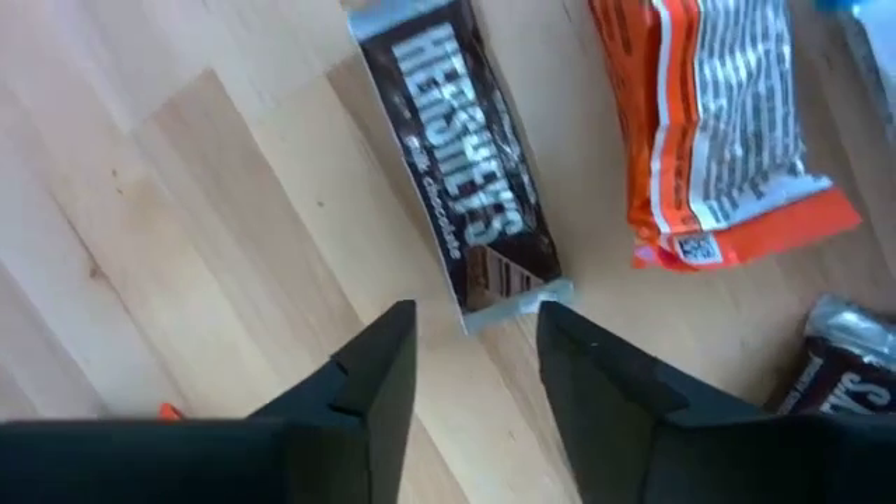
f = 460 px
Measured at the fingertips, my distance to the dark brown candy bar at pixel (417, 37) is 7.3 cm.
